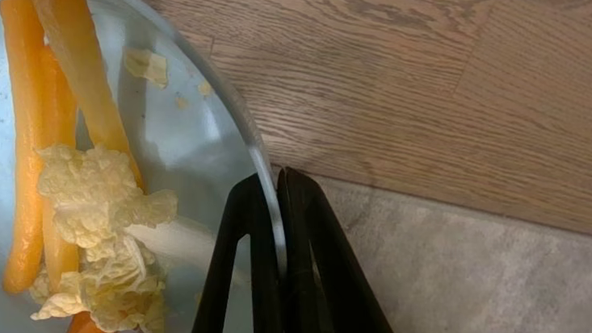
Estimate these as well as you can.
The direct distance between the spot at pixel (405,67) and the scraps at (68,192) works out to 0.593m.
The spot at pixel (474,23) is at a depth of 0.658m.
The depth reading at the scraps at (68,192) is 0.119m.
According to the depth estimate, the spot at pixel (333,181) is 0.716m from the camera.
